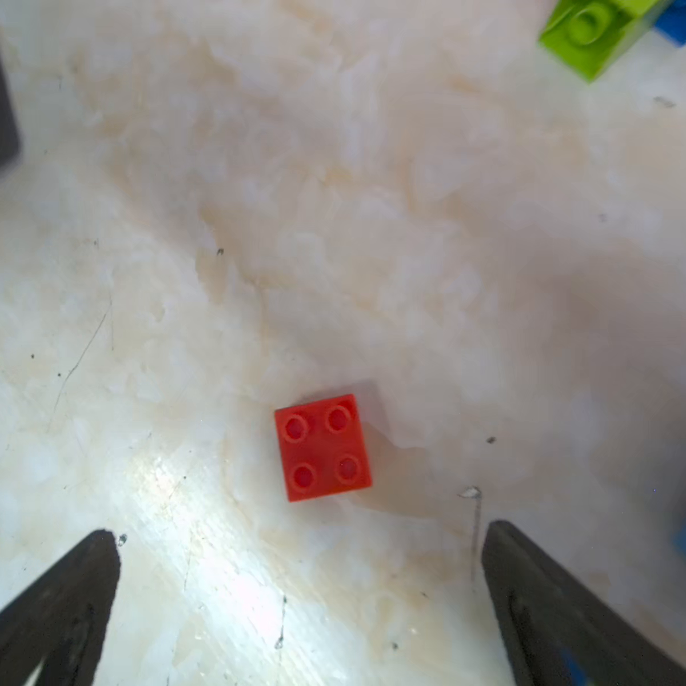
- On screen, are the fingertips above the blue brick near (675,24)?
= no
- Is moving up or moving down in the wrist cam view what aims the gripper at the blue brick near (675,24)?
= up
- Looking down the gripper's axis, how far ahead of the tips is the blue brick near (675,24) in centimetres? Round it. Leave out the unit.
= 15
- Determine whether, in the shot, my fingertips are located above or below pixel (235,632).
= above
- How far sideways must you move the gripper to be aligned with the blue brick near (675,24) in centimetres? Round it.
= right 16
